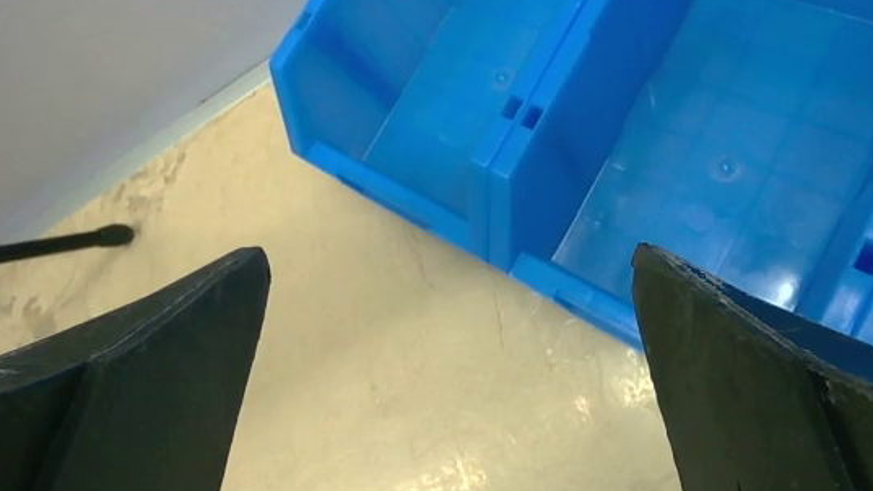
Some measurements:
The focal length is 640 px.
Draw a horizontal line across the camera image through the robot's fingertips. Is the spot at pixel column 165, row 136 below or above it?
above
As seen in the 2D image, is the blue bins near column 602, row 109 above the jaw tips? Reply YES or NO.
YES
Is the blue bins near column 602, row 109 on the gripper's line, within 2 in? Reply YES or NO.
NO
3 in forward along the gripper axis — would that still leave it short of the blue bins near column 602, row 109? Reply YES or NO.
YES
